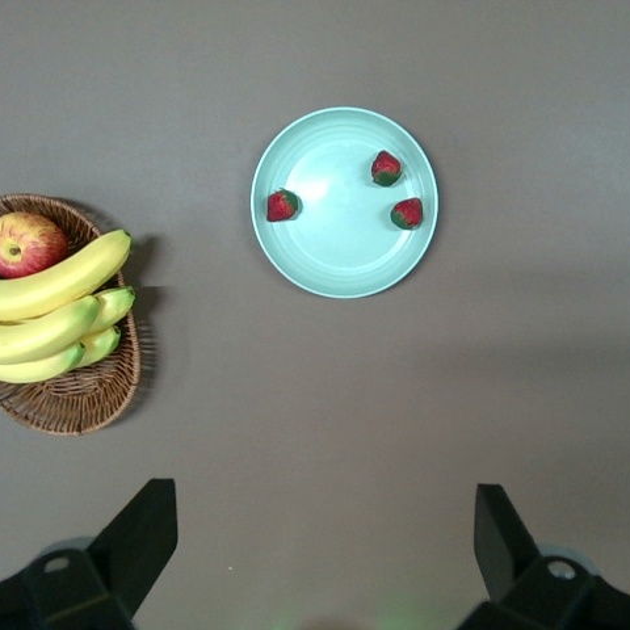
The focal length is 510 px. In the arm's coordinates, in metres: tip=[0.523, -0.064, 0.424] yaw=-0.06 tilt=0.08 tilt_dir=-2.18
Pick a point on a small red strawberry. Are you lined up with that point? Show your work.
Small red strawberry: at (385, 167)
Spot straight below the gripper: (366, 315)
Offset right in the image ≈ 0.023 m
Offset up in the image ≈ 0.160 m
Image right, in the arm's axes = (cos(yaw), sin(yaw)) = (cos(-0.06), sin(-0.06)) = (0.998, -0.060)
Image up, in the arm's axes = (-sin(yaw), cos(yaw)) = (0.060, 0.998)
Move = offset right × image right + offset up × image up = 0.023 × (0.998, -0.060) + 0.160 × (0.060, 0.998) = (0.033, 0.158) m
Goal = tip + move = (0.523, -0.064) + (0.033, 0.158) = (0.556, 0.094) m
Distance to move = √(0.033² + 0.158²) = 0.161 m
Lined up (within 0.02 m)? 0.161 ≥ 0.02, so no
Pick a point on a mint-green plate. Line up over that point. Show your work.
Mint-green plate: at (341, 248)
Spot straight below the gripper: (366, 315)
Offset right in the image ≈ -0.026 m
Offset up in the image ≈ 0.077 m
Image right, in the arm's axes = (cos(yaw), sin(yaw)) = (cos(-0.06), sin(-0.06)) = (0.998, -0.060)
Image up, in the arm's axes = (-sin(yaw), cos(yaw)) = (0.060, 0.998)
Move = offset right × image right + offset up × image up = -0.026 × (0.998, -0.060) + 0.077 × (0.060, 0.998) = (-0.021, 0.078) m
Goal = tip + move = (0.523, -0.064) + (-0.021, 0.078) = (0.502, 0.014) m
Distance to move = √((-0.021)² + 0.078²) = 0.081 m
Already lined up (within 0.02 m)? 0.081 ≥ 0.02, so no
